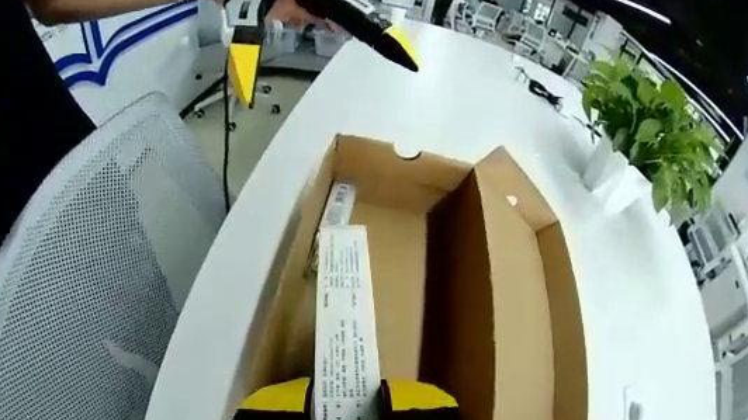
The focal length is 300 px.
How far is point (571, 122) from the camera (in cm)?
68.8
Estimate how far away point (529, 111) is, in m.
0.64
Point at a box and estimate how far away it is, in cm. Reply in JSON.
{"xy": [388, 228], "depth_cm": 34.0}
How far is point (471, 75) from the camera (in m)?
0.72
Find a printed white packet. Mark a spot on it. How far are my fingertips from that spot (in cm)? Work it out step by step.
Where the fingertips would meet: pixel (373, 371), depth ≈ 12.8 cm
Printed white packet: pixel (347, 326), depth ≈ 13.0 cm
Ahead = object depth - fingertip depth = 13.0 - 12.8 = 0.2 cm
Right of the fingertips ≈ -1.2 cm
Down from the fingertips ≈ -2.1 cm
Total distance = √(ahead² + right² + down²) = √(0.2² + (-1.2)² + (-2.1)²) = 2.4 cm
